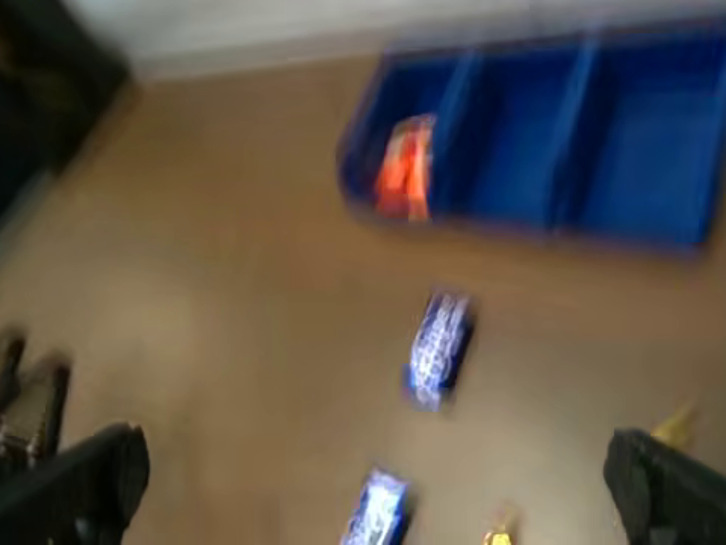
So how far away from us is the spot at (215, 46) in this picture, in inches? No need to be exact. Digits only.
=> 32
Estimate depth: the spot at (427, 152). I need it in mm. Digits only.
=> 416
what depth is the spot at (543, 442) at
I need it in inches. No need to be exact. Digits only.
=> 13
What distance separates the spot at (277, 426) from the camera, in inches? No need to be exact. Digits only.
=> 18
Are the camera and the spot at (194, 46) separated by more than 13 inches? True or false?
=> True.
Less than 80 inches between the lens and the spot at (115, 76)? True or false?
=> True.
